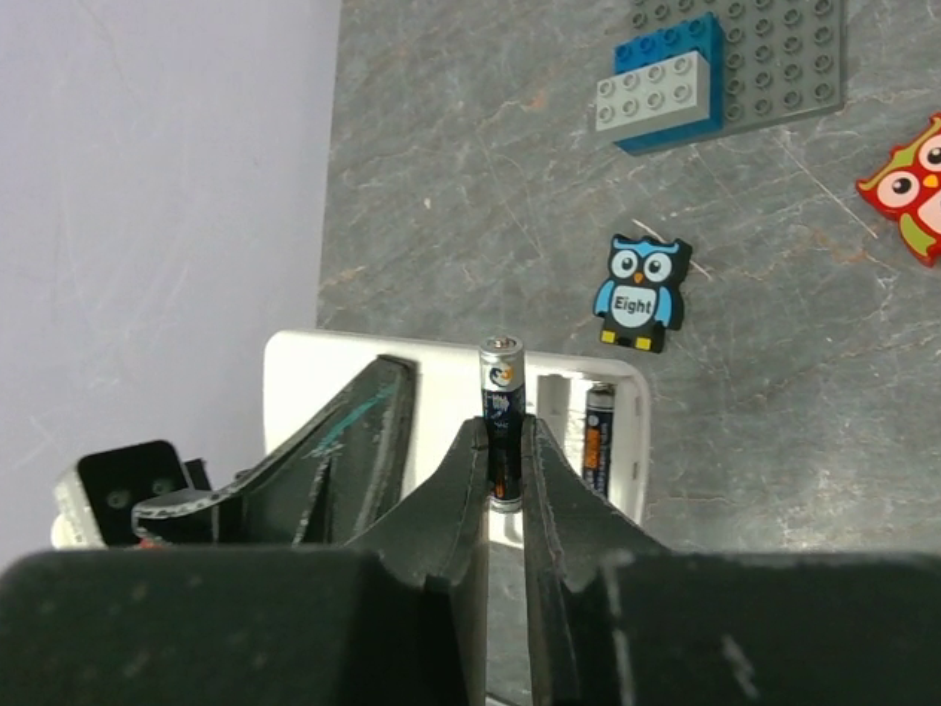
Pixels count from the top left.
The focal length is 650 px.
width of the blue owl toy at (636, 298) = 0.052 meters
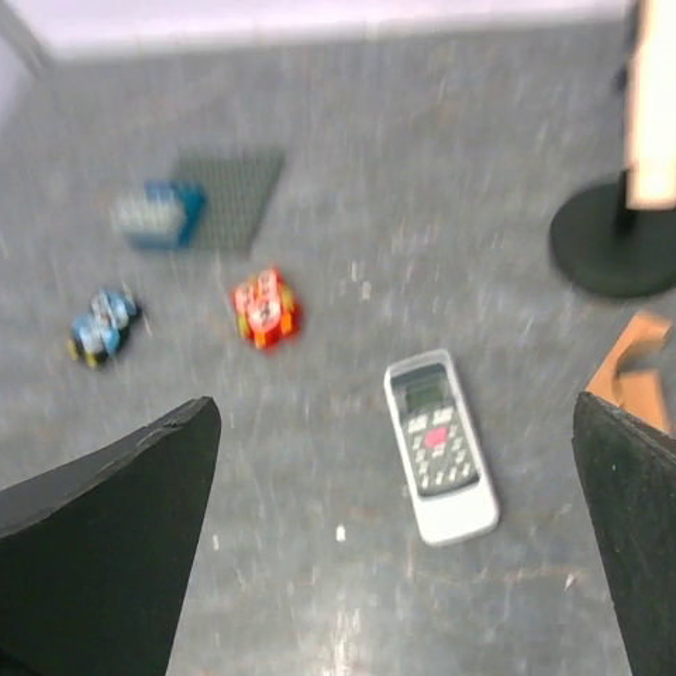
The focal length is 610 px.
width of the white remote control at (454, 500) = 0.054 meters
